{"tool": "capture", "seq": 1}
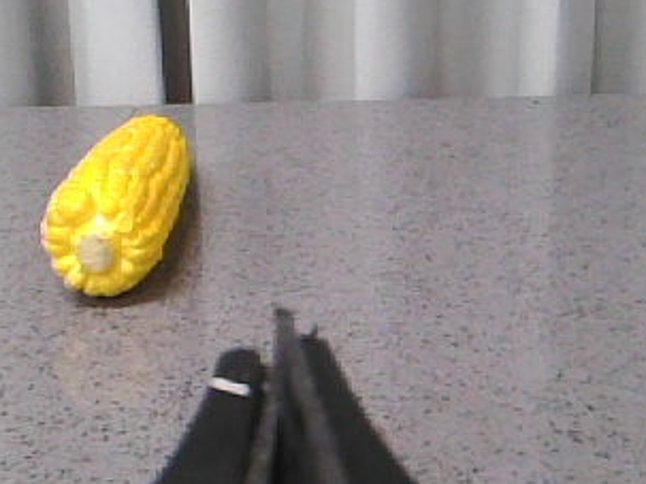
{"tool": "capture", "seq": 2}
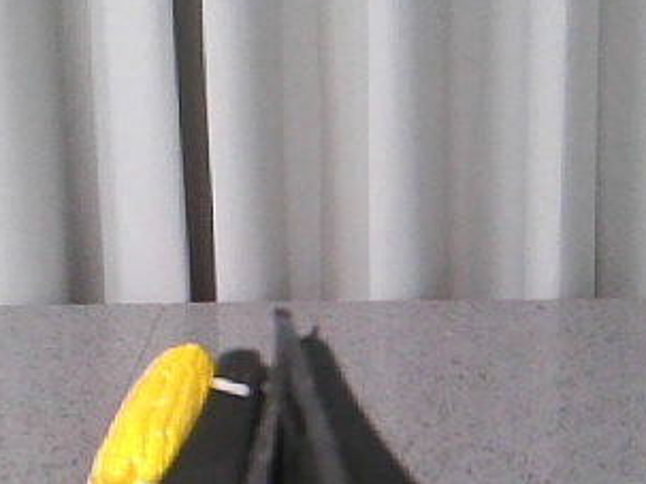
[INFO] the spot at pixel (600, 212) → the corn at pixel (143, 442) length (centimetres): 43.2
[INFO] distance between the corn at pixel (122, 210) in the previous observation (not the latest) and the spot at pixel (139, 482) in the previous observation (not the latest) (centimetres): 13.2
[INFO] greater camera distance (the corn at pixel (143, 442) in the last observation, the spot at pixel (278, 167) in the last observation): spot at pixel (278, 167) in the last observation
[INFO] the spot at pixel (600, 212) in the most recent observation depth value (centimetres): 78.6
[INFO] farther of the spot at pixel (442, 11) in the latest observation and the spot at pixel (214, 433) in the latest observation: spot at pixel (442, 11) in the latest observation
